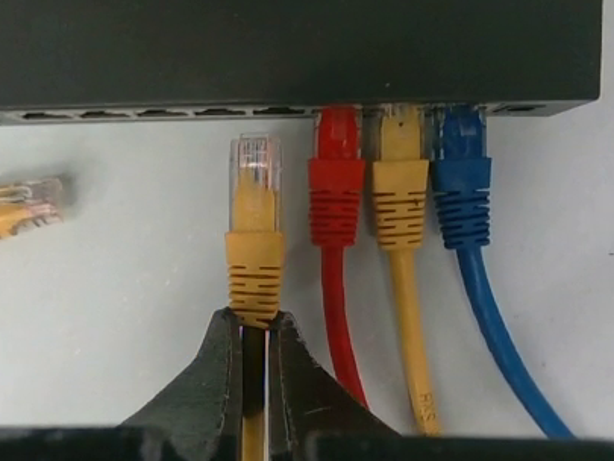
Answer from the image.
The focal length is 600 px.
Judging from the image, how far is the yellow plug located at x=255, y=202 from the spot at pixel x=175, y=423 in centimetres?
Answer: I get 6.6 centimeters.
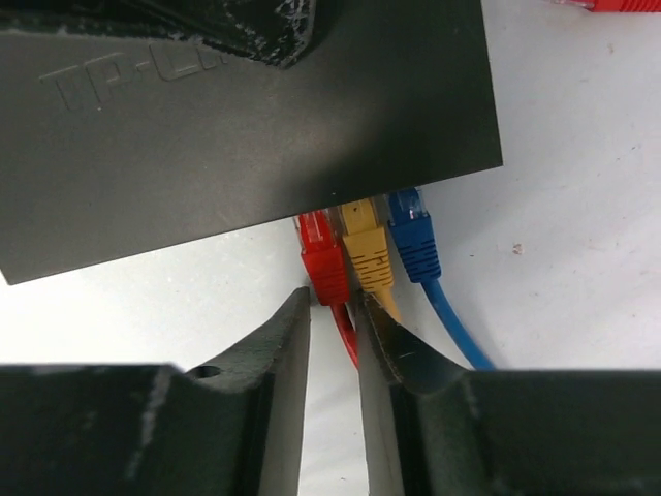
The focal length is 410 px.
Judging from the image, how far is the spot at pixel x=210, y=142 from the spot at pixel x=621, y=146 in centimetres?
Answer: I get 12.8 centimeters.
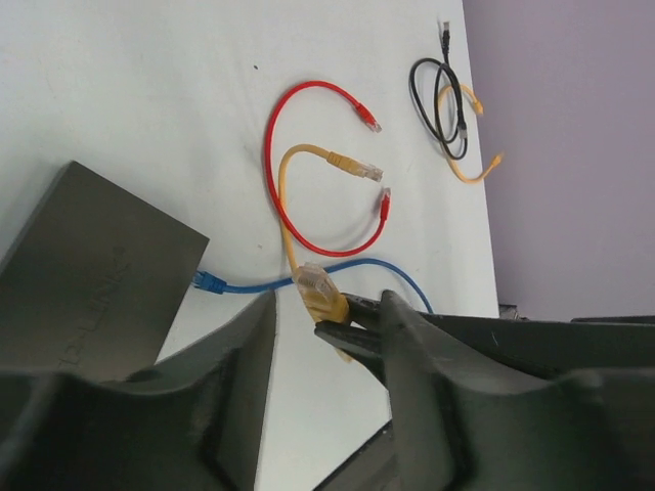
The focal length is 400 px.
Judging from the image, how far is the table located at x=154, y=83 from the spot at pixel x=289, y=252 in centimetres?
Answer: I get 17.7 centimeters.
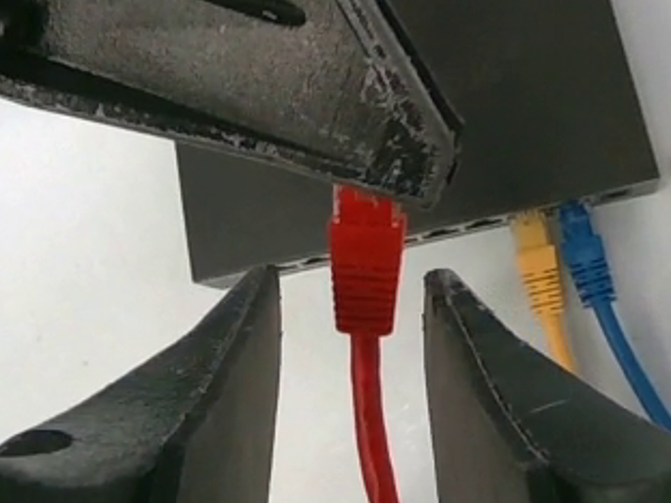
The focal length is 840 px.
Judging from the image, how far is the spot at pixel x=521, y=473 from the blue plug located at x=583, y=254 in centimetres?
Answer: I get 21.3 centimeters.
